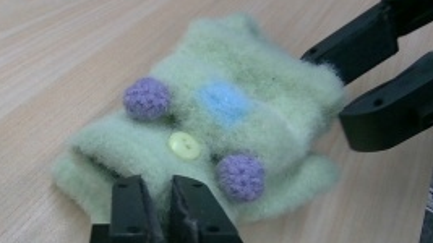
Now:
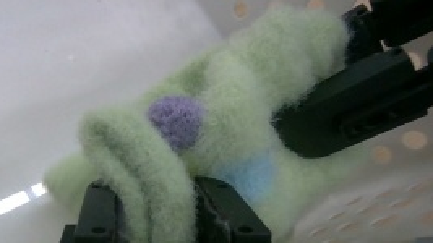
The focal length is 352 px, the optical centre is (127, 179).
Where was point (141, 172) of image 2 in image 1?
moved
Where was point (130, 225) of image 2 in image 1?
moved
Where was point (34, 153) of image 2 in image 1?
out of view
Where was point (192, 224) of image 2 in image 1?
moved
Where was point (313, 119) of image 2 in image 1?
moved
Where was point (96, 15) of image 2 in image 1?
out of view
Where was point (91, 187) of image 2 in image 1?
on the gripper
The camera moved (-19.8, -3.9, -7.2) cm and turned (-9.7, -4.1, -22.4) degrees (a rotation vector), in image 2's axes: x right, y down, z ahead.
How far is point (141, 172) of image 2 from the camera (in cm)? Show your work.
In image 1: it moved, so can't triangulate
Estimated depth ~ 8.7 cm
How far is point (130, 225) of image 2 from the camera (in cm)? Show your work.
In image 1: it moved, so can't triangulate
Estimated depth ~ 8.7 cm
